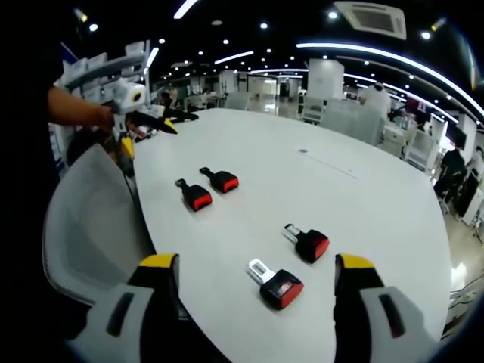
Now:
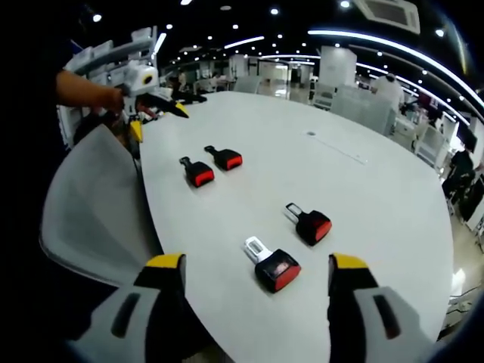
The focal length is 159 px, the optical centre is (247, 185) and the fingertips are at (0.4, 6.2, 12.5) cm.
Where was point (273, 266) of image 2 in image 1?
[277, 286]
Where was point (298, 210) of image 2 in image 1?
[296, 230]
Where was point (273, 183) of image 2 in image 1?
[270, 204]
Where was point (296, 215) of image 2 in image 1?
[295, 235]
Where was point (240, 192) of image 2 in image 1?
[239, 215]
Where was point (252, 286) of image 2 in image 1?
[258, 306]
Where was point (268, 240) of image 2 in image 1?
[269, 261]
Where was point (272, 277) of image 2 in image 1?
[277, 296]
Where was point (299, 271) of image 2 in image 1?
[301, 289]
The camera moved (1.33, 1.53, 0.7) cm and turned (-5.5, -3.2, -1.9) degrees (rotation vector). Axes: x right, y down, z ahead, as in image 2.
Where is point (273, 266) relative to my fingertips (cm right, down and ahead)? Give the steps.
Same point in image 1: (277, 286)
Lens distortion: too large to triangulate
Estimated depth ≈ 18.0 cm
Right of the camera ≈ 3.3 cm
Down from the camera ≈ 10.3 cm
From the fingertips = (right, down, depth) - fingertips = (3.3, 10.3, 18.0) - (0.4, 6.2, 12.5) = (2.9, 4.1, 5.5) cm
Between the fingers? no
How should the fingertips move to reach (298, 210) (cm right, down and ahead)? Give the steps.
Same point in image 1: (296, 230)
Lens distortion: small
With the camera's turn undone = (296, 230) rotated by (5.5, 3.2, 1.9) degrees = (303, 216)
Disparity in y = 216 - 210 = 6 px, too small to triangulate
Estimated depth ≈ 26.9 cm
Right of the camera ≈ 9.0 cm
Down from the camera ≈ 4.5 cm
From the fingertips = (right, down, depth) - fingertips = (9.0, 4.5, 26.9) - (0.4, 6.2, 12.5) = (8.6, -1.7, 14.4) cm
Between the fingers? no
